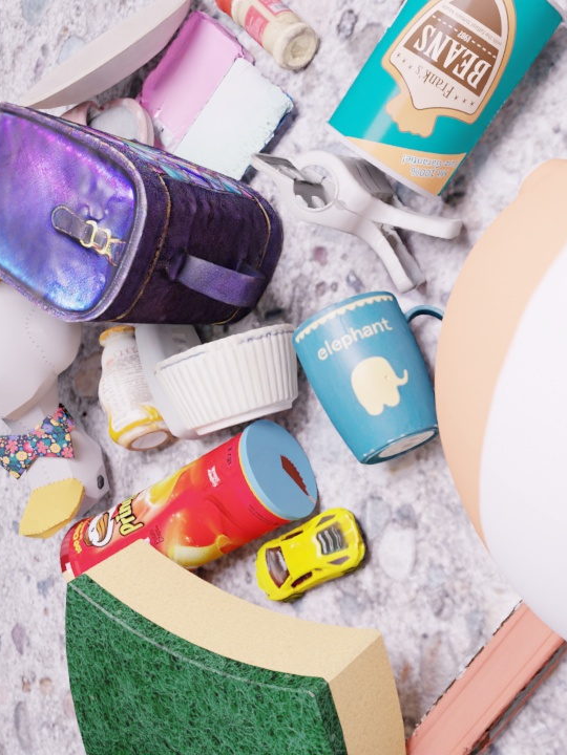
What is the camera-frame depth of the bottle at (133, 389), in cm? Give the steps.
Edge pixels: (103, 331), (146, 450)
Actual size across the view ~ 11.2 cm
Size in pixels = sqrt((146 - 103)**2 + (450 - 331)**2) = 127 px
Focal length ~ 960 px
Distance from the camera = focal length * actual size / size in pixels = 960 * 11.2 / 127 = 84.7 cm
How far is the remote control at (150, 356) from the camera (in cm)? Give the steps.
Edge pixels: (178, 324), (176, 437)
Actual size across the view ~ 9.5 cm
Size in pixels = sqrt((178 - 176)**2 + (437 - 324)**2) = 113 px
Distance from the camera = focal length * actual size / size in pixels = 960 * 9.5 / 113 = 80.7 cm
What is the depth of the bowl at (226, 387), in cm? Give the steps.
Edge pixels: (165, 402), (297, 361)
Actual size across the view ~ 10.8 cm
Size in pixels = sqrt((297 - 165)**2 + (402 - 361)**2) = 138 px
Distance from the camera = focal length * actual size / size in pixels = 960 * 10.8 / 138 = 75.1 cm
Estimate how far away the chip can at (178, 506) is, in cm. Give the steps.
Edge pixels: (61, 571), (307, 456)
Actual size across the view ~ 21.9 cm
Size in pixels = sqrt((307 - 61)**2 + (571 - 456)**2) = 272 px
Distance from the camera = focal length * actual size / size in pixels = 960 * 21.9 / 272 = 77.3 cm
